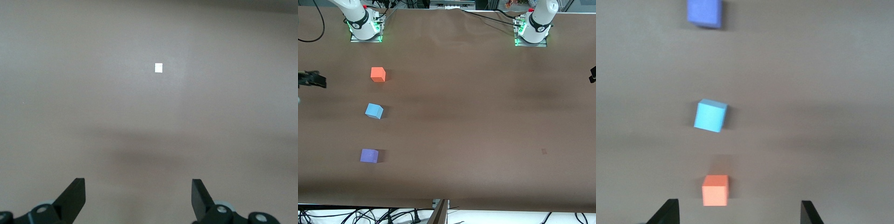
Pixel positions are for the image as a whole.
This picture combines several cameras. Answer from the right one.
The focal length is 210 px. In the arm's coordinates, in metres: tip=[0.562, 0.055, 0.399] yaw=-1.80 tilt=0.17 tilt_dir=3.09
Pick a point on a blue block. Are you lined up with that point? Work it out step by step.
Blue block: pixel (710, 116)
Going straight down, the gripper lands at: (745, 108)
Error right in the picture ~ -0.082 m
Error up in the picture ~ -0.004 m
Picture right, in the arm's axes = (cos(yaw), sin(yaw)) = (cos(-1.80), sin(-1.80)) = (-0.227, -0.974)
Picture up, in the arm's axes = (-sin(yaw), cos(yaw)) = (0.974, -0.227)
Move = error right * picture right + error up * picture up = -0.082 * (-0.227, -0.974) + (-0.004) * (0.974, -0.227) = (0.015, 0.081) m
Goal = tip + move = (0.562, 0.055) + (0.015, 0.081) = (0.577, 0.136) m
Distance to move = sqrt(0.015**2 + 0.081**2) = 0.082 m
Lined up (within 0.02 m)? 0.082 >= 0.02, so no
